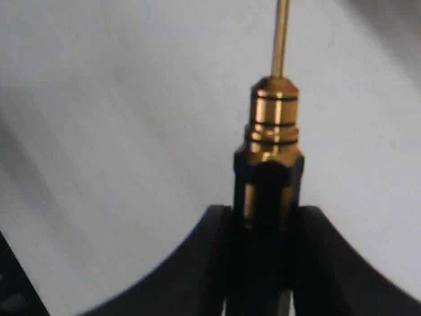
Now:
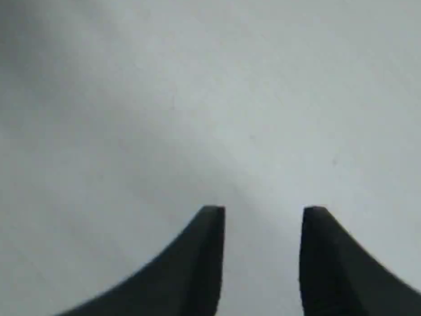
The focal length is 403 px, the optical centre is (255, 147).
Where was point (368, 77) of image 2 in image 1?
out of view
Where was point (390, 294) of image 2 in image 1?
on the gripper
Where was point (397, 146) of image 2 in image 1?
out of view
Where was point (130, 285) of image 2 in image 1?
on the gripper
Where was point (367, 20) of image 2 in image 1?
out of view
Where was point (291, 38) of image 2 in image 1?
out of view
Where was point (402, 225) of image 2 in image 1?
out of view
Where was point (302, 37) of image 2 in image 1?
out of view
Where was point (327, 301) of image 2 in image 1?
on the gripper
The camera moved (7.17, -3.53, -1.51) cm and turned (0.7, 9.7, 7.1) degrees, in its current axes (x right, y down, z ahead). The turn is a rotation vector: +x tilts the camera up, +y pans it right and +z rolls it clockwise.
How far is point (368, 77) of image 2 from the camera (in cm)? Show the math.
Same point in image 1: out of view, so can't triangulate
Depth by eye ≈ 33.1 cm
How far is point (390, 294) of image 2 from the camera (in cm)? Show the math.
Same point in image 1: it moves with the camera, so can't triangulate
Depth by eye ≈ 7.2 cm
